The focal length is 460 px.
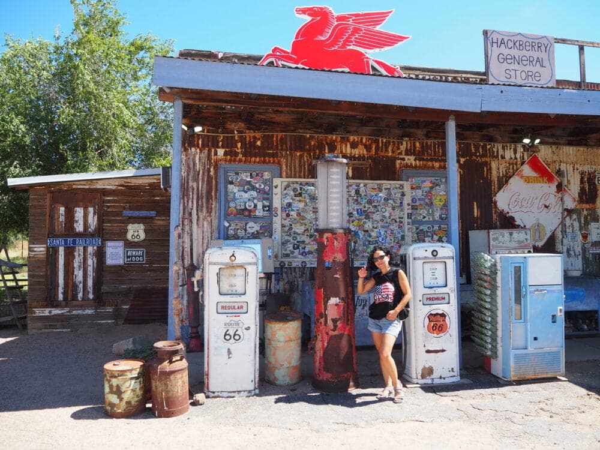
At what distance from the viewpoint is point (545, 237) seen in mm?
9414

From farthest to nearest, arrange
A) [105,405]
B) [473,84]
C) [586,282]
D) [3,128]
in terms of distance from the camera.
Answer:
[3,128]
[586,282]
[473,84]
[105,405]

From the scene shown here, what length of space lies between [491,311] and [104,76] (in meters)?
15.3

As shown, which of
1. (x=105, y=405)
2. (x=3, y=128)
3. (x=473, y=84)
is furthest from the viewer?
(x=3, y=128)

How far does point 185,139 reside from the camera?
319 inches

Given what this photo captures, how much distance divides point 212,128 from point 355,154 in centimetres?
270

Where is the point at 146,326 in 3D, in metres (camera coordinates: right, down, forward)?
(-3.15, 2.09, 9.41)

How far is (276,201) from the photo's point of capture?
829 cm

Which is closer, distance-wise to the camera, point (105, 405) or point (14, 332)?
point (105, 405)

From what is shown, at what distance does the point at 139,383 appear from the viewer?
492 centimetres

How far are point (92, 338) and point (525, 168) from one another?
30.1ft

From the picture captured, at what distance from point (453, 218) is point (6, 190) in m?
12.6

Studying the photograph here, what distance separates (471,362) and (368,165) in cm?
370

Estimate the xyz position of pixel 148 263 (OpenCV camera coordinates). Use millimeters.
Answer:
(-3205, 819, 9680)

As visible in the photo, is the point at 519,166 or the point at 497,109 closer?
the point at 497,109

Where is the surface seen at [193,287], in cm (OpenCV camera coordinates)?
(-161, 94, 690)

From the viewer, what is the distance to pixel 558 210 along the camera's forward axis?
9.54 meters

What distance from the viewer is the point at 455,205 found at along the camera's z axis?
6.68 metres

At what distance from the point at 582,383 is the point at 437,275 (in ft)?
7.70

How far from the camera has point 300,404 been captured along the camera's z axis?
5188mm

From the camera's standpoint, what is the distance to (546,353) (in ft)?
19.6

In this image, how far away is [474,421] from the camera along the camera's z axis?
15.6 feet
